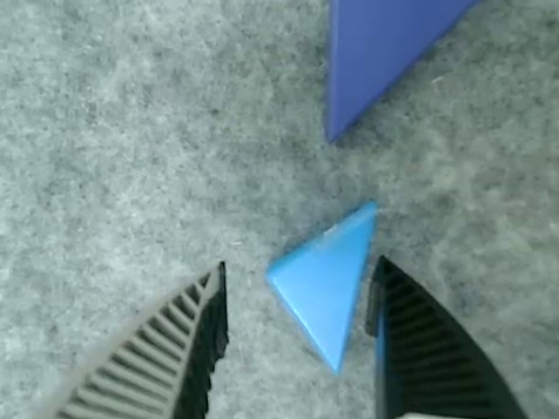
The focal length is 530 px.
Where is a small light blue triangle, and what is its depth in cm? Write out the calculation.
Location: (325, 276)
Endpoints: (270, 267), (357, 288)
Size in the image = √((357 - 270)² + (288 - 267)²) = 89 px
True size ≈ 2.4 cm
Distance from the camera = focal length × true size / size in the image = 530 × 2.4 / 89 = 14.3 cm
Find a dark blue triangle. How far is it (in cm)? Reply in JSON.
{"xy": [401, 6], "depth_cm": 12.4}
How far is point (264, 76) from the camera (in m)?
0.137
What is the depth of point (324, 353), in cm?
14.4
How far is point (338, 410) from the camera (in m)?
0.157
